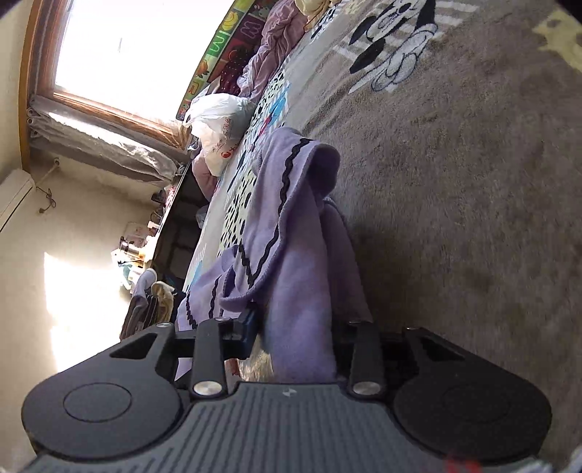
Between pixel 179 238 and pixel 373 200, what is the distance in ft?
7.341

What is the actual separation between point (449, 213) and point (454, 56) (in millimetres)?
132

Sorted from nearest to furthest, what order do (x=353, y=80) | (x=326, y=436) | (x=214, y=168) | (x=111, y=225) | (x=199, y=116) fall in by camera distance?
(x=326, y=436)
(x=353, y=80)
(x=199, y=116)
(x=214, y=168)
(x=111, y=225)

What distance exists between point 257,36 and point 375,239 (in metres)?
1.621

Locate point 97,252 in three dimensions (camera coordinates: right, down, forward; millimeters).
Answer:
(-1501, 53, 1765)

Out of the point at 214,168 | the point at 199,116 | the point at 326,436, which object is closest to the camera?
the point at 326,436

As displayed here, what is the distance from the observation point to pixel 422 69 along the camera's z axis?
0.167 metres

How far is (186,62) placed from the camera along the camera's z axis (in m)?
1.379

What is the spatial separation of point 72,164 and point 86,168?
0.181m

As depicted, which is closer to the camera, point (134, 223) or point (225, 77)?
point (225, 77)

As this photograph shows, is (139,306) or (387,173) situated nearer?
(387,173)

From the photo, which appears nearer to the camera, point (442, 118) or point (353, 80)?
point (442, 118)

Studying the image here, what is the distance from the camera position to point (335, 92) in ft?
1.014

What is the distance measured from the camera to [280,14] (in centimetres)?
89.2

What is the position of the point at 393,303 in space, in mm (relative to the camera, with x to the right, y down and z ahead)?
(56, 30, 133)

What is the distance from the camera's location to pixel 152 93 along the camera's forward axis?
1.529m

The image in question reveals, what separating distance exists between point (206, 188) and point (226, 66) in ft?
2.533

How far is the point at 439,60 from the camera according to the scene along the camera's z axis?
0.488ft

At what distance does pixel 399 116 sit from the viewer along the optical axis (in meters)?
0.179

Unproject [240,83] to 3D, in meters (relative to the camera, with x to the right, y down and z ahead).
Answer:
(-0.237, -0.816, 1.171)

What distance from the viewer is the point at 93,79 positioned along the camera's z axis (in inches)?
52.99

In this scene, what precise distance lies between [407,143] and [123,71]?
6.809 ft

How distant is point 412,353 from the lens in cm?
6.8
